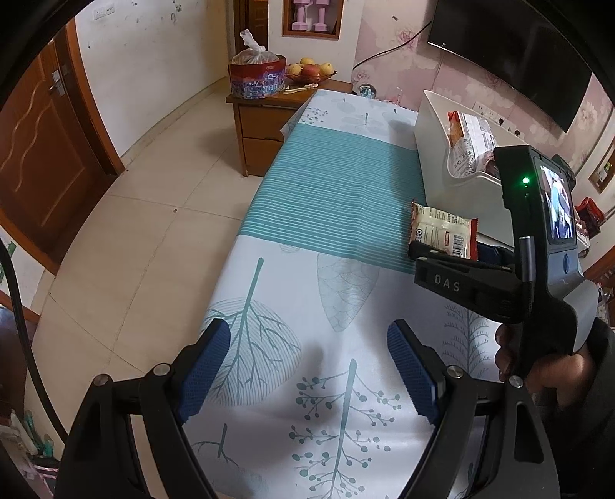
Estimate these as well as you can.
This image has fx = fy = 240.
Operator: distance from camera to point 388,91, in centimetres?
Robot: About 101.5cm.
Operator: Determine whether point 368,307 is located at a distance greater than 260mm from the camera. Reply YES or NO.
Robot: NO.
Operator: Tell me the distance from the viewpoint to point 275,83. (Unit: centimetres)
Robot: About 73.0cm.
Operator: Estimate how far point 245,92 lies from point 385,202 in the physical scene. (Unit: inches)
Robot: About 32.7in.
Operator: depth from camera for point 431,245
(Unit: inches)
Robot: About 8.1in.
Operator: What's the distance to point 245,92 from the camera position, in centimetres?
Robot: About 73.6cm.
